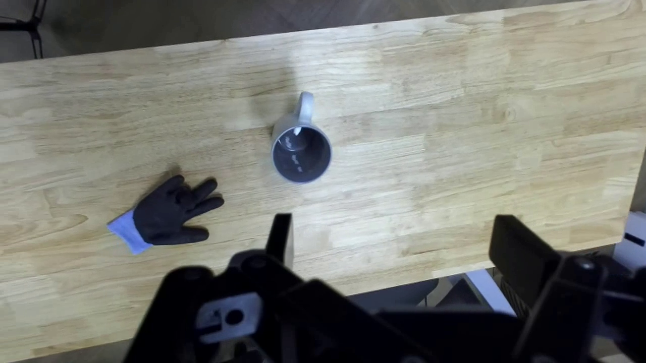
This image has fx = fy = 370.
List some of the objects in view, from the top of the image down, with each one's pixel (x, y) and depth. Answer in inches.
1. white mug: [301, 153]; 24.2 in
2. black glove: [159, 218]; 24.3 in

